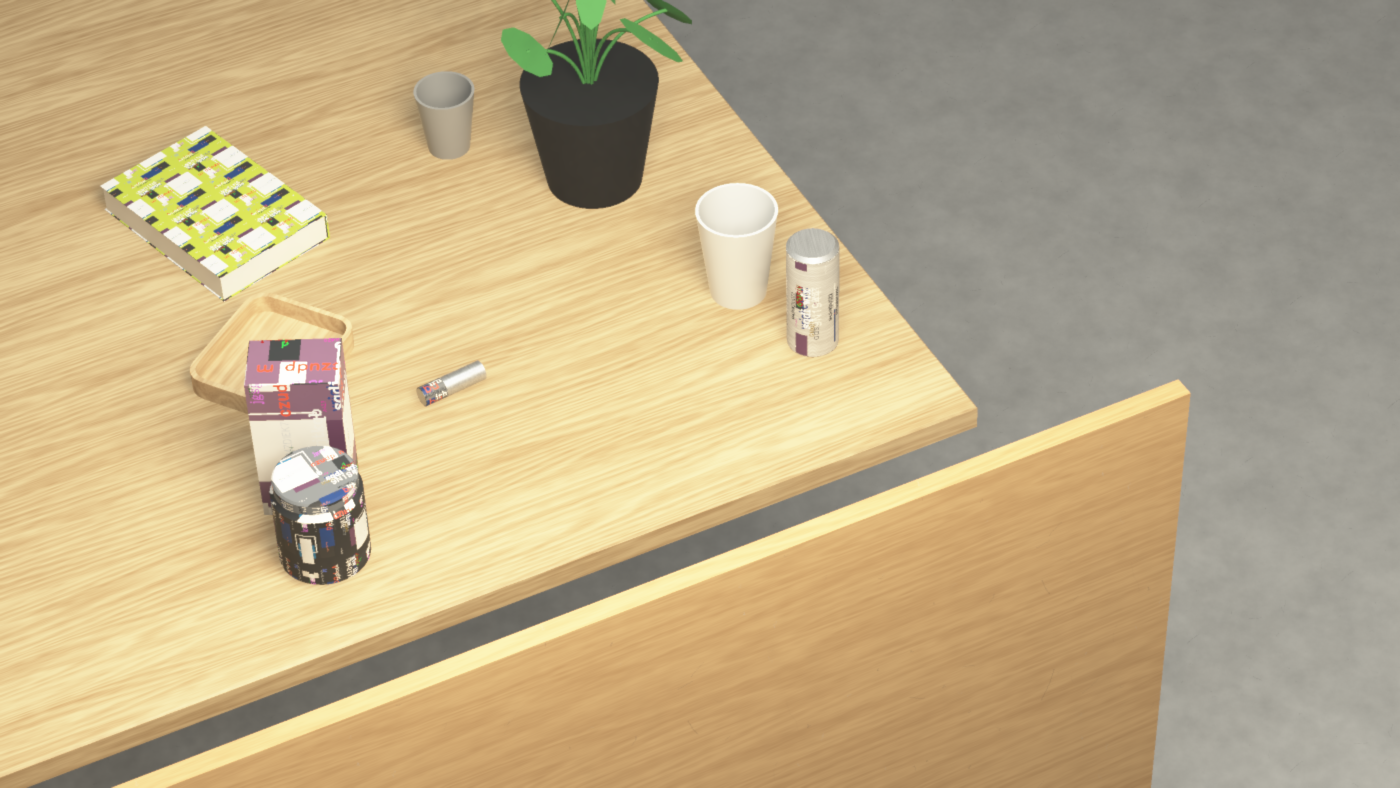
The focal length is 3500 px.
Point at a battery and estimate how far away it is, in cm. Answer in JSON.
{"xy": [451, 383], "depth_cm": 350.3}
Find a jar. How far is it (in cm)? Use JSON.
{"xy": [320, 515], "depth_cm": 326.6}
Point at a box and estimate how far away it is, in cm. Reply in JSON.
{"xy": [296, 401], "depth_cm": 329.5}
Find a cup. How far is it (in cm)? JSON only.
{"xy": [737, 242], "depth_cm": 351.9}
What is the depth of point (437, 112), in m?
3.726
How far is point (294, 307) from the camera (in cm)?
358.7
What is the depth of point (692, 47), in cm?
503.2
